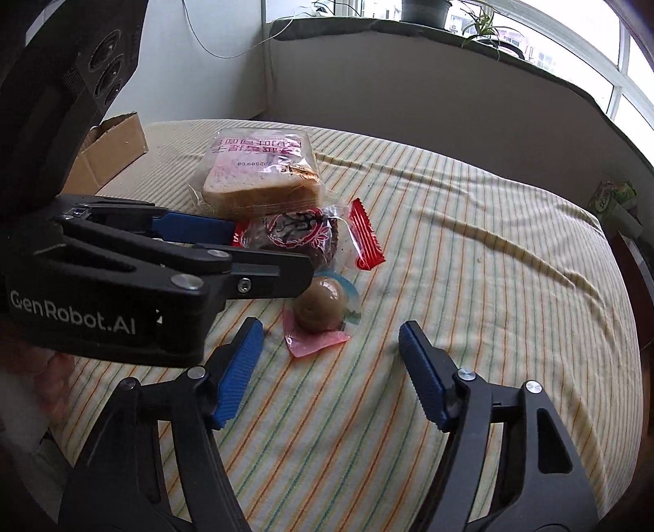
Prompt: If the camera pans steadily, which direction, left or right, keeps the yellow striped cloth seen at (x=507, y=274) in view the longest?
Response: Right.

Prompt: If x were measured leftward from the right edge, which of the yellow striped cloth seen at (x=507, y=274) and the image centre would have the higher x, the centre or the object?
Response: The centre.

